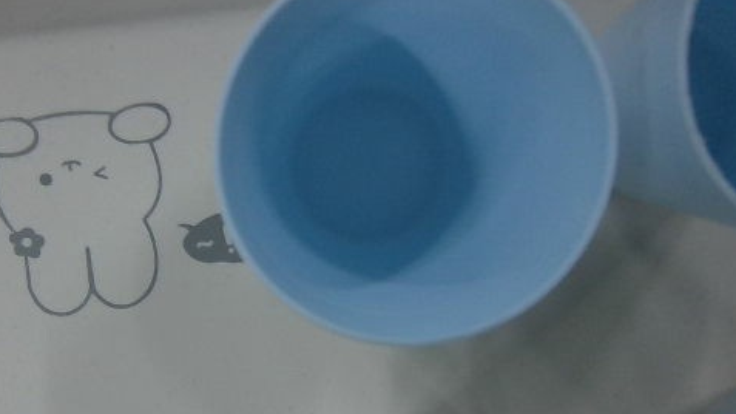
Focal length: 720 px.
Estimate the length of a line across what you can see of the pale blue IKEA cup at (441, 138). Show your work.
Actual size ≈ 7.5 cm
Edge pixels: (218, 183), (611, 105)
Apparent size = sqrt((611 - 218)^2 + (183 - 105)^2) = 401 px
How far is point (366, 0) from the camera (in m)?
0.153
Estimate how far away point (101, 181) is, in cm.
22.3
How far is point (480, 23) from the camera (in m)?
0.155
